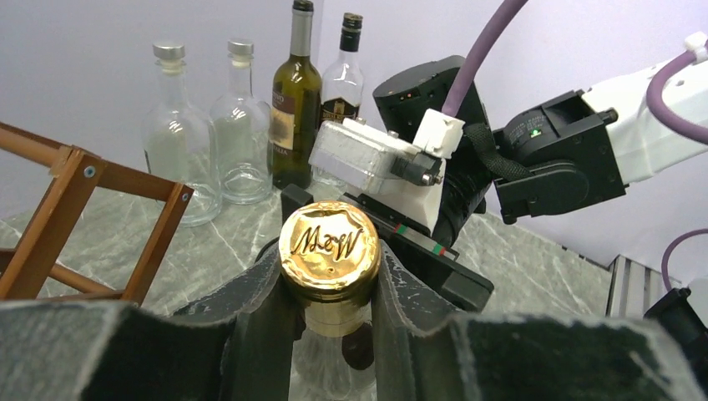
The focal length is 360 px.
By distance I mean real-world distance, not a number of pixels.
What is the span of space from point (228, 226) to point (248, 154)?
0.375ft

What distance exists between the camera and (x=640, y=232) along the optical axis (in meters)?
0.590

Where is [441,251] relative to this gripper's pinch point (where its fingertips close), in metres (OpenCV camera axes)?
(0.055, 0.010, 0.051)

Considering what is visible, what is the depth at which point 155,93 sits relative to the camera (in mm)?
575

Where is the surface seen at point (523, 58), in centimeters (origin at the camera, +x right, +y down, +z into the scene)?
(28.0, -23.7, 58.8)

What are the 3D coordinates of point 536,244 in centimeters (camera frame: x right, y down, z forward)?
(31.5, 7.1, 61.6)

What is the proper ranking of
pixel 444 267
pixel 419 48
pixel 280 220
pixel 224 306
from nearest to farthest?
pixel 224 306 → pixel 444 267 → pixel 280 220 → pixel 419 48

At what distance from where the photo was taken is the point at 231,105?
50.6cm

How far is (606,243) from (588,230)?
36mm

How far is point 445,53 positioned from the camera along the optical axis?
0.661 meters

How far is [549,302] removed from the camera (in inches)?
20.08

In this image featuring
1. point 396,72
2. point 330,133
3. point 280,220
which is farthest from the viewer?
point 396,72

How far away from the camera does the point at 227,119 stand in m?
0.507

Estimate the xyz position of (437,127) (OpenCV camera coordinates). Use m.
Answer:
(0.043, -0.038, 0.184)

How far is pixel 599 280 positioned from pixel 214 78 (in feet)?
2.409

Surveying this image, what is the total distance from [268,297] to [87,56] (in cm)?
56.4

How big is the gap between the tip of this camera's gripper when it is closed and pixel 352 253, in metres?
0.044

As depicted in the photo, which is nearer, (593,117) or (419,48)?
(593,117)

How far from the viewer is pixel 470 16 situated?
611mm

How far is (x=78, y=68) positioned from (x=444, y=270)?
21.58 inches

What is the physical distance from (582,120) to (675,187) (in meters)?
0.457

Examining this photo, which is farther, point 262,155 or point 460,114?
point 262,155

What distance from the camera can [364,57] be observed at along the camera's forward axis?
764 mm

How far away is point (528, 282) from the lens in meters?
0.537

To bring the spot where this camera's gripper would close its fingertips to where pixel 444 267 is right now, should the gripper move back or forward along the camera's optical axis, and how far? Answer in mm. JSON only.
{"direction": "forward", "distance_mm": 44}

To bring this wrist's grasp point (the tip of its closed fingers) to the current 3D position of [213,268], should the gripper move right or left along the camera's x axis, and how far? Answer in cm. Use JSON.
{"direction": "left", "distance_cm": 17.5}

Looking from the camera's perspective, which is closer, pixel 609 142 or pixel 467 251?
pixel 609 142
